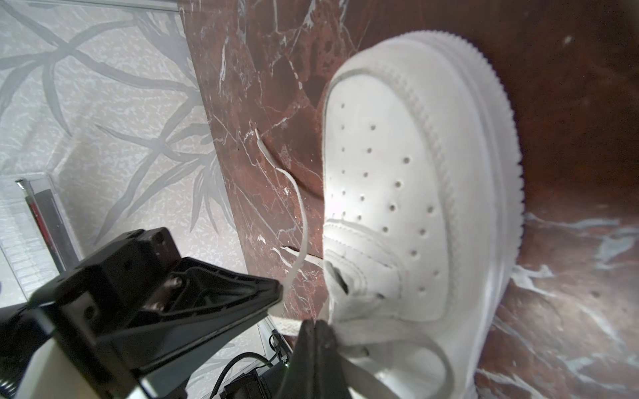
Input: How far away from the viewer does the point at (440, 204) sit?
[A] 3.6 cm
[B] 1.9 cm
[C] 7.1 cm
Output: [C]
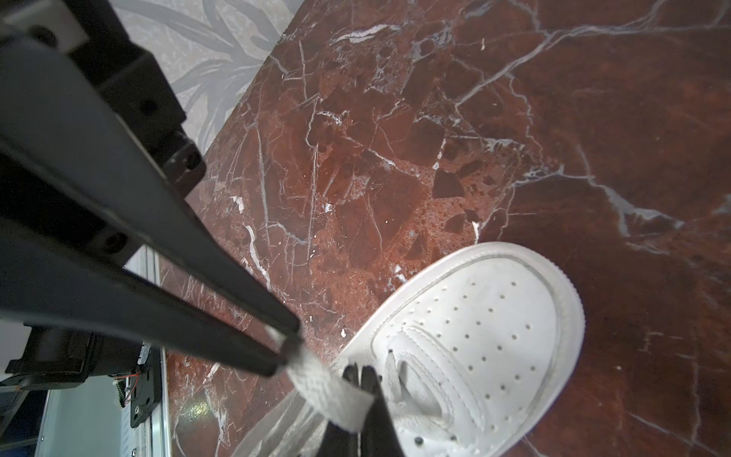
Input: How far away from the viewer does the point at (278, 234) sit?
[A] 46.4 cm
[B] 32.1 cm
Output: [B]
